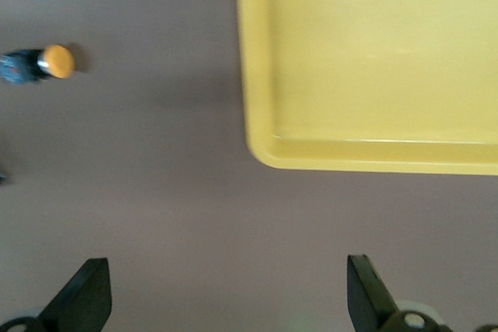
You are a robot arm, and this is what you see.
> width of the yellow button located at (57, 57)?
About 3.5cm across.
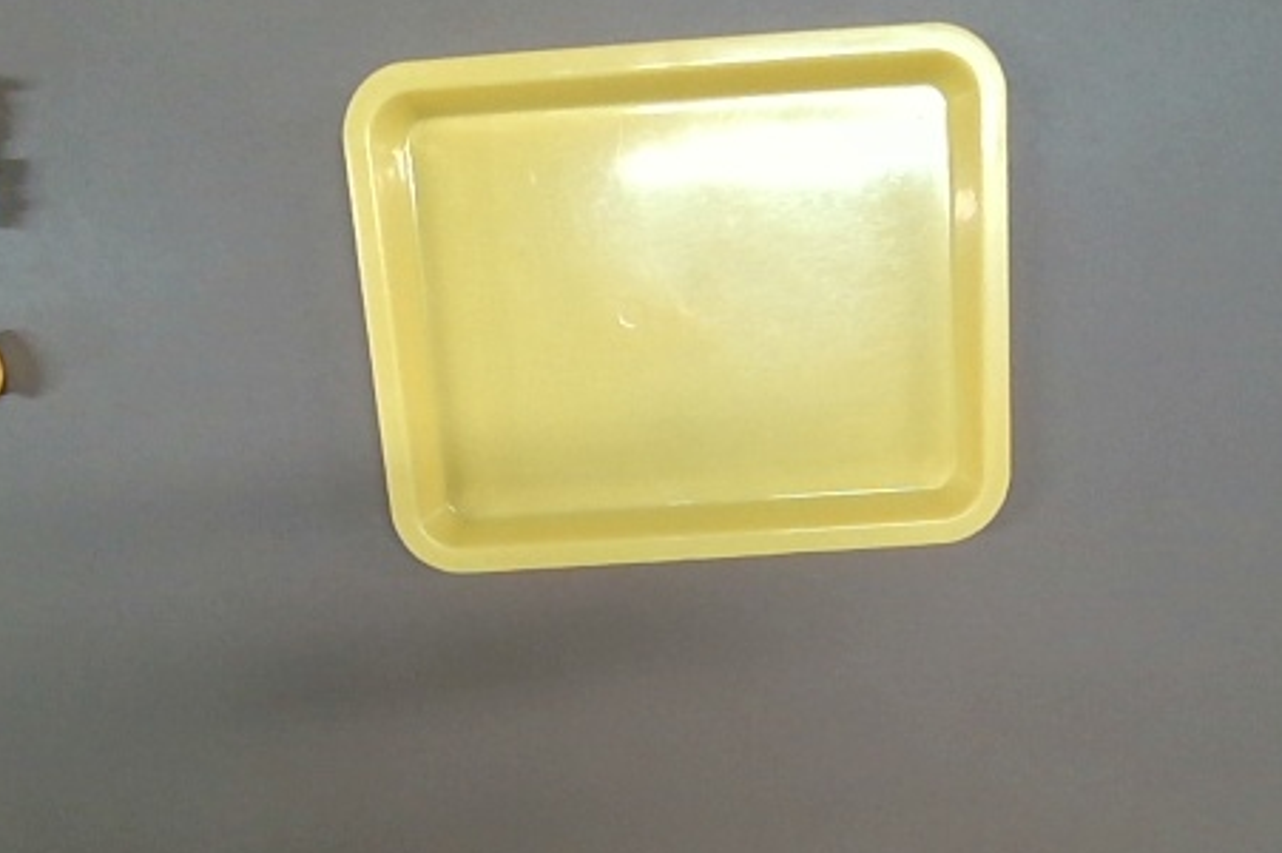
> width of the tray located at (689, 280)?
About 33.1cm across.
